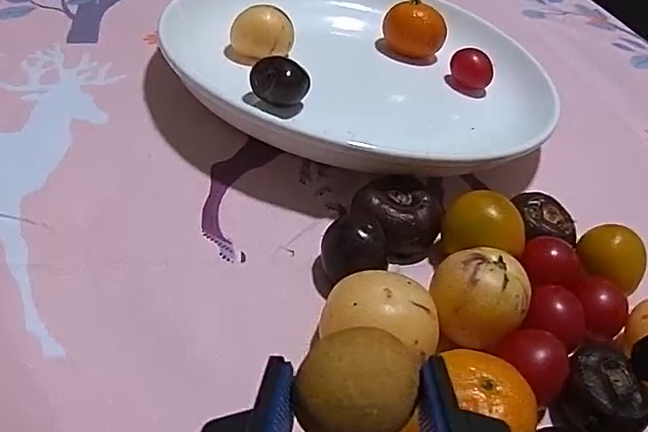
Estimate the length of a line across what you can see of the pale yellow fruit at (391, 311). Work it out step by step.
Actual size ≈ 4.0 cm
Opposite edges: (327, 298), (438, 321)
Apparent size = sqrt((438 - 327)^2 + (321 - 298)^2) = 113 px
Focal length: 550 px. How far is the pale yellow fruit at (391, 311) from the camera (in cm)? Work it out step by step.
Distance = focal length * actual size / apparent size = 550 * 4.0 / 113 = 19.5 cm
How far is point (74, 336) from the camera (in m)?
0.18
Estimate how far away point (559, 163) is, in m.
0.34
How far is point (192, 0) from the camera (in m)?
0.33
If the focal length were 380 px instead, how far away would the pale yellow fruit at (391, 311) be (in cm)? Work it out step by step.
Distance = focal length * actual size / apparent size = 380 * 4.0 / 113 = 13.5 cm
